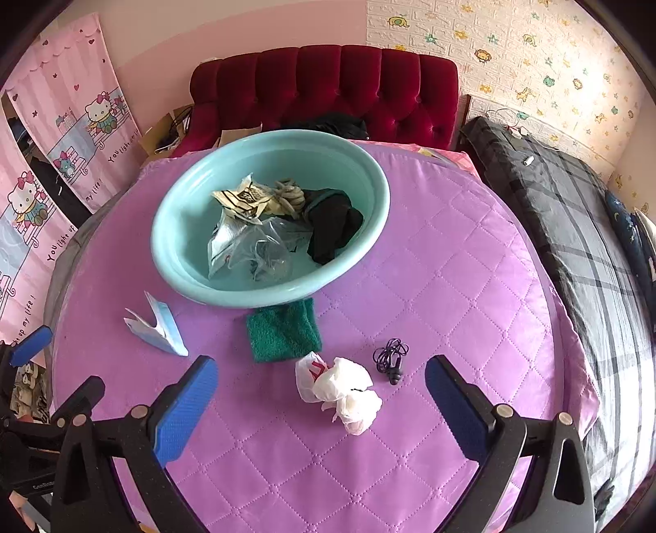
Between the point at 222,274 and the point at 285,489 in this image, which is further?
the point at 222,274

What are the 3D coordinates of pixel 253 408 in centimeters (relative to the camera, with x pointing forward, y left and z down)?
(23.6, 7.4, 13.0)

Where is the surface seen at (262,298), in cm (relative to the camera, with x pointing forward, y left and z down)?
(18.8, 4.7, 1.1)

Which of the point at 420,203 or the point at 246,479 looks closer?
the point at 246,479

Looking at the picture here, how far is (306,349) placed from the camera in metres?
0.254

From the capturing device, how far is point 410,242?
31.7 cm

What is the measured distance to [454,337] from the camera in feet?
0.819

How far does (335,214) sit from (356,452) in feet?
0.795

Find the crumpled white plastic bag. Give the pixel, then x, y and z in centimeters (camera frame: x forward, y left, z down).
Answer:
[342, 392], at (19.5, -1.6, 8.9)

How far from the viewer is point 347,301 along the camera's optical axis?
0.937ft

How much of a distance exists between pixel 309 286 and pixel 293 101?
1.066 metres

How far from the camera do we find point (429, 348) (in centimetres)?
24.8

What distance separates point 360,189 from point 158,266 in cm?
23.7

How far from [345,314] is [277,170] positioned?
0.762 ft

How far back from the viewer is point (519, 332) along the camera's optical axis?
240 mm

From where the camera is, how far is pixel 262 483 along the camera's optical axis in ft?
0.639

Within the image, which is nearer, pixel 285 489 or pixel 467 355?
pixel 285 489

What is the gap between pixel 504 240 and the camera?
30.2 cm

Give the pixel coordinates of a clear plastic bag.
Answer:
(267, 250)
